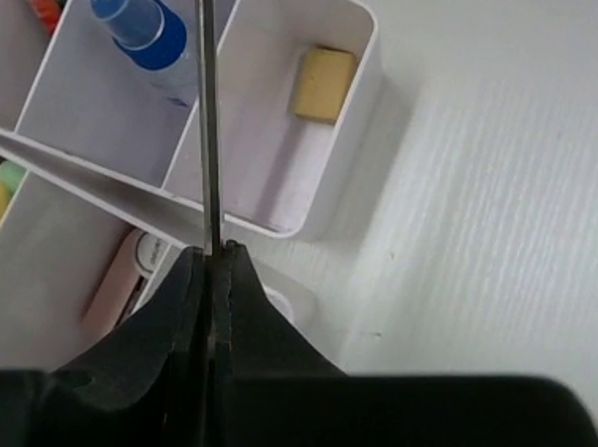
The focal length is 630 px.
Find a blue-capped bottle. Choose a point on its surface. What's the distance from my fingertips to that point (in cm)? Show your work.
Where the fingertips would meet: at (218, 260), depth ≈ 14.9 cm
Blue-capped bottle: at (147, 29), depth ≈ 20.6 cm
Forward = object depth - fingertip depth = 20.6 - 14.9 = 5.7 cm
Right of the fingertips ≈ -2.5 cm
Down from the fingertips ≈ -6.9 cm
Straight-line distance = √(forward² + right² + down²) = √(5.7² + (-2.5)² + (-6.9)²) = 9.3 cm
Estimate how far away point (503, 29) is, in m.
0.289
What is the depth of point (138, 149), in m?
0.283
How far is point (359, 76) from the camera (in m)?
0.232
